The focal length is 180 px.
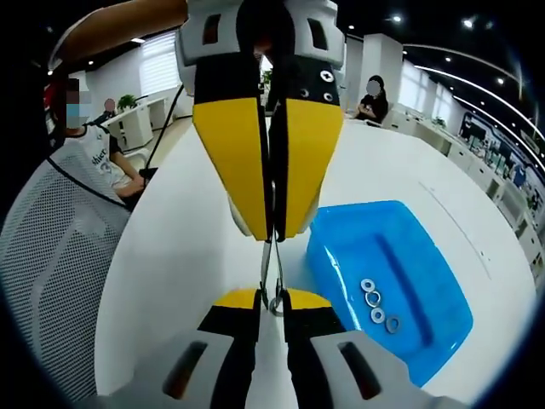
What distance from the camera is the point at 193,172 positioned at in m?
0.296

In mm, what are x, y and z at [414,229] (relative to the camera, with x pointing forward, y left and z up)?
(147, -146, -22)

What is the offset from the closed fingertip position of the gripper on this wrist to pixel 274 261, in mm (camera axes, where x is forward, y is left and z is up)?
(47, 4, 10)

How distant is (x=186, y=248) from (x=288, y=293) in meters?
0.133

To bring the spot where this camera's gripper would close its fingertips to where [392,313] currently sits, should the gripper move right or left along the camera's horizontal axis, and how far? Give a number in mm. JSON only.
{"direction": "right", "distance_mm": 107}

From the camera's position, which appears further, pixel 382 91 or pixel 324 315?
pixel 382 91

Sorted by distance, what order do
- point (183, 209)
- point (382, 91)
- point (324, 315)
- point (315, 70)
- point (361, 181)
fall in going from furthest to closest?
point (382, 91), point (361, 181), point (183, 209), point (324, 315), point (315, 70)

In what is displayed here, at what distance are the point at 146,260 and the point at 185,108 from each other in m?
4.572

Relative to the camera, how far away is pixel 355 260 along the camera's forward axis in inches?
6.74

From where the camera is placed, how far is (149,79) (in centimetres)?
270.3

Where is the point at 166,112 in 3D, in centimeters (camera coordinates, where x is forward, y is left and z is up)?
(306.4, 240.5, 212.5)

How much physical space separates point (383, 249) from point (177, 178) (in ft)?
1.080

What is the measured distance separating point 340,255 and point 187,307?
0.157 metres

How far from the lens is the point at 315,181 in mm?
57

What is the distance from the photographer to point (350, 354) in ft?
0.148

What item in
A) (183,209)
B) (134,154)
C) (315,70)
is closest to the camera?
(315,70)

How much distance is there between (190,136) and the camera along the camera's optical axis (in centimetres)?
44.7

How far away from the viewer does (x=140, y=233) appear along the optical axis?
184 millimetres

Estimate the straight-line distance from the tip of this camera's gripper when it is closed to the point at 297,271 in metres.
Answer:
0.043

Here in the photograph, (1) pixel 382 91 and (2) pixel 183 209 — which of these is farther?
(1) pixel 382 91

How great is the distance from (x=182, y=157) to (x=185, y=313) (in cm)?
32.3

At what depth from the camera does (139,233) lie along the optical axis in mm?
184

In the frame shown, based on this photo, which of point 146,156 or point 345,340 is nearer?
point 345,340

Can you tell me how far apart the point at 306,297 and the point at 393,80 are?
4948 millimetres

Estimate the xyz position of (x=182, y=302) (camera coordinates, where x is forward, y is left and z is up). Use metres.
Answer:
(0.131, 0.083, -0.084)

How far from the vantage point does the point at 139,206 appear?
0.222 m

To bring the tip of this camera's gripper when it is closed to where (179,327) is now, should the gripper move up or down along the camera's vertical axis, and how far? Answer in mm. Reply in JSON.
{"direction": "down", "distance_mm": 39}
